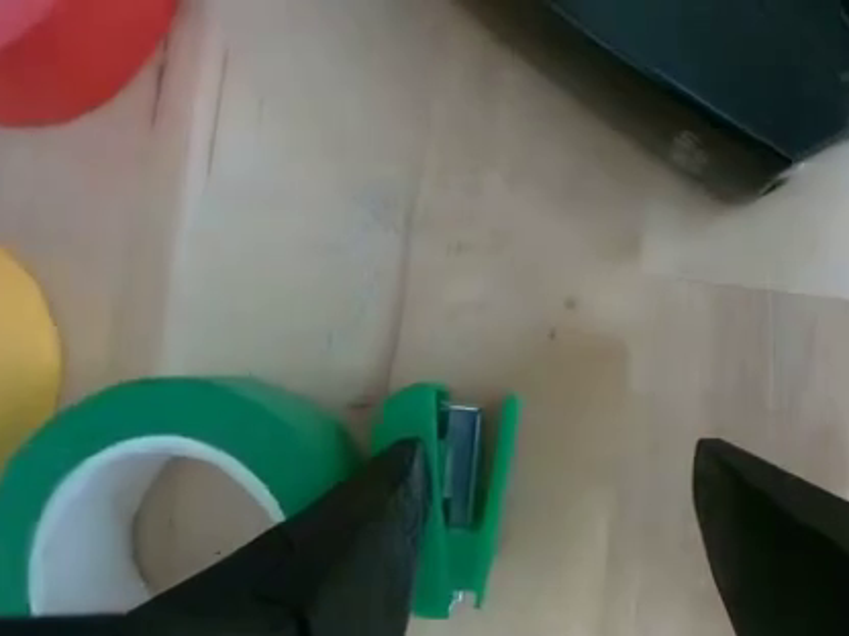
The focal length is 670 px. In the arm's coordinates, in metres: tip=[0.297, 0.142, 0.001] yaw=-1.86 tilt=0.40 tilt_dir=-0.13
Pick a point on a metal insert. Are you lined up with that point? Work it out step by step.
Metal insert: pixel (454, 480)
Where the gripper would land: (577, 473)
Gap right in the picture ≈ -0.022 m
Gap up in the picture ≈ -0.001 m
Picture right, in the arm's axes = (cos(yaw), sin(yaw)) = (cos(-1.86), sin(-1.86)) = (-0.285, -0.958)
Picture up, in the arm's axes = (-sin(yaw), cos(yaw)) = (0.958, -0.285)
Move = gap right × picture right + gap up × picture up = -0.022 × (-0.285, -0.958) + (-0.001) × (0.958, -0.285) = (0.005, 0.021) m
Target = tip + move = (0.297, 0.142) + (0.005, 0.021) = (0.302, 0.163) m
Length of the move = √(0.005² + 0.021²) = 0.022 m
Lined up (within 0.02 m)? 0.022 ≥ 0.02, so no
